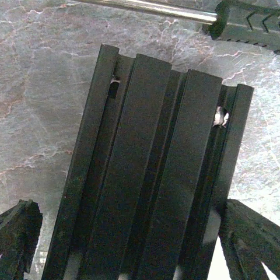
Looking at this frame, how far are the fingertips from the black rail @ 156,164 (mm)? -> roughly 30 mm
